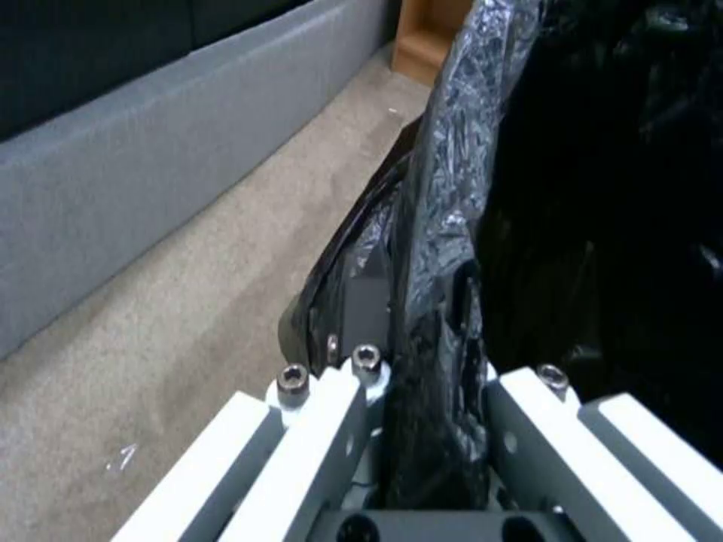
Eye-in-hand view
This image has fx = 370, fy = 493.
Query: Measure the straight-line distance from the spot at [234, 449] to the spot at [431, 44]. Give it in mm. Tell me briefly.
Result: Roughly 1168 millimeters in a straight line.
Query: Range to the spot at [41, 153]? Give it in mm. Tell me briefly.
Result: Estimated at 365 millimeters.
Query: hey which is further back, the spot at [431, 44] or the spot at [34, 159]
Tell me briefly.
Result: The spot at [431, 44] is deeper.
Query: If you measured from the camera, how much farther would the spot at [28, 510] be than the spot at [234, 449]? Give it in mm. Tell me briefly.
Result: Roughly 278 millimeters farther from the camera.
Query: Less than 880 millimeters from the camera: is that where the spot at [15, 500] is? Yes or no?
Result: Yes.
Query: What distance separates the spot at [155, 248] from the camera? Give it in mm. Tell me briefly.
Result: About 546 millimeters from the camera.
